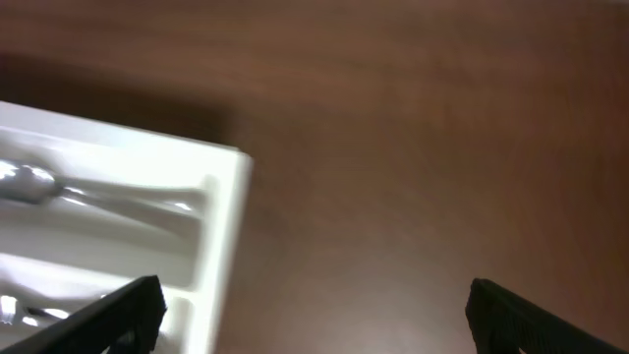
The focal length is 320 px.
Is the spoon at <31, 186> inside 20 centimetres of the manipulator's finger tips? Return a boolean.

False

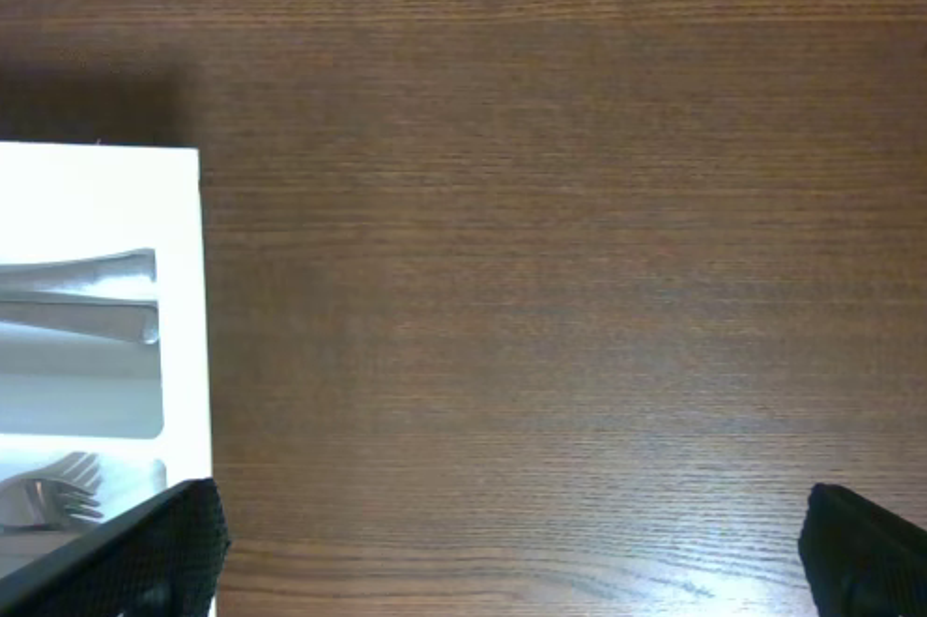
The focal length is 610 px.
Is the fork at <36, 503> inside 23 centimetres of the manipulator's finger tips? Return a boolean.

False

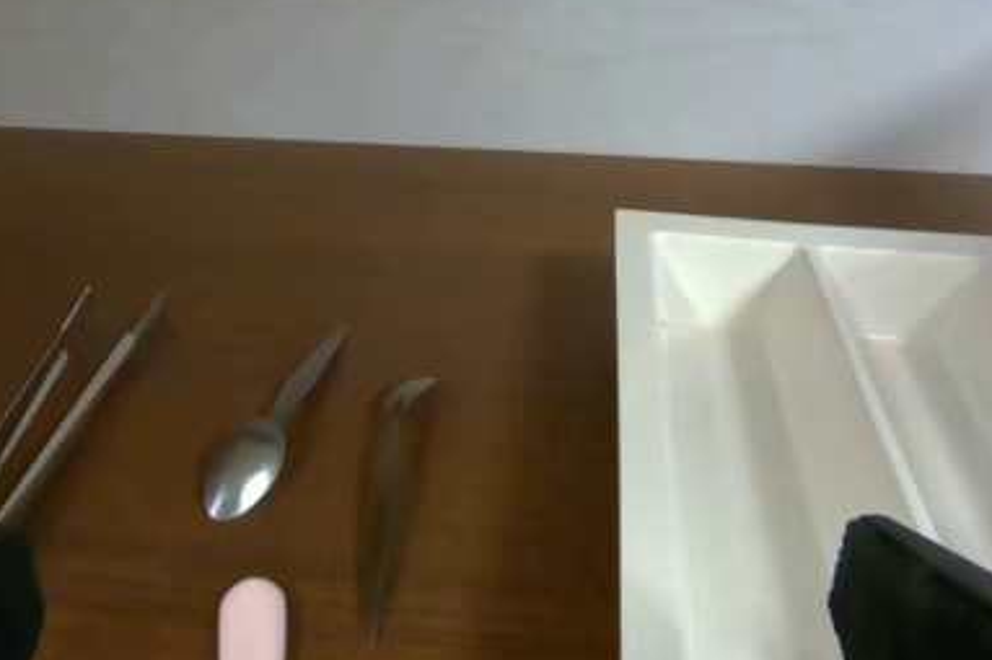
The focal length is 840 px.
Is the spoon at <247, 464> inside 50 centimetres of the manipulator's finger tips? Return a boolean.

True

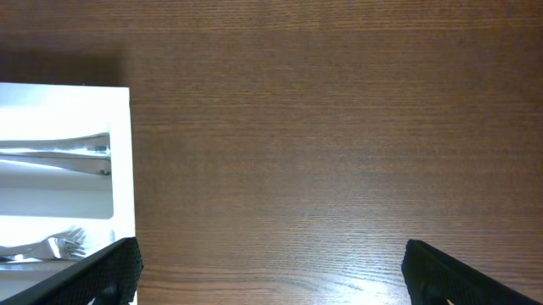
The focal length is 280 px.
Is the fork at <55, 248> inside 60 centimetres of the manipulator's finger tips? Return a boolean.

True

